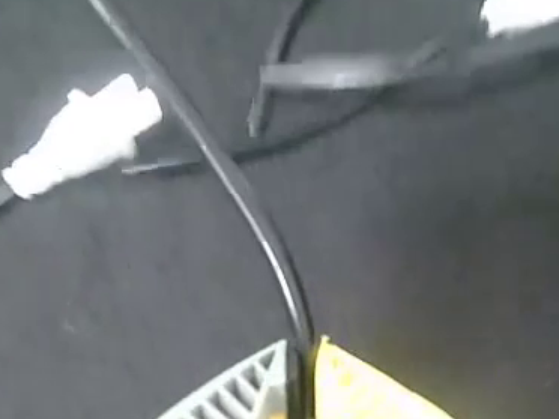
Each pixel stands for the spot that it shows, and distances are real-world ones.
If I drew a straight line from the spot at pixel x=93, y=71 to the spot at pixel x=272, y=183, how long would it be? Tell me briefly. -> 7.0 cm or so.
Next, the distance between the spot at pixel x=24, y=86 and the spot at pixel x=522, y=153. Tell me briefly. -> Somewhere around 16.5 cm.
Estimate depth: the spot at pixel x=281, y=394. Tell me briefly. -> That's 11.1 cm.
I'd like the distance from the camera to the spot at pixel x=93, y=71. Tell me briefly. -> Roughly 23.6 cm.
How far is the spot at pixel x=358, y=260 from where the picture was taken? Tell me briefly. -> The camera is 21.8 cm from the spot at pixel x=358, y=260.
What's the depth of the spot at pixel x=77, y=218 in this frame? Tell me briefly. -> I'd say 22.7 cm.
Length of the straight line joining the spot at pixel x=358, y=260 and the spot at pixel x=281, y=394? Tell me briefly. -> Roughly 11.1 cm in a straight line.
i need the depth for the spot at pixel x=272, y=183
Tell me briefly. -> 22.5 cm or so.
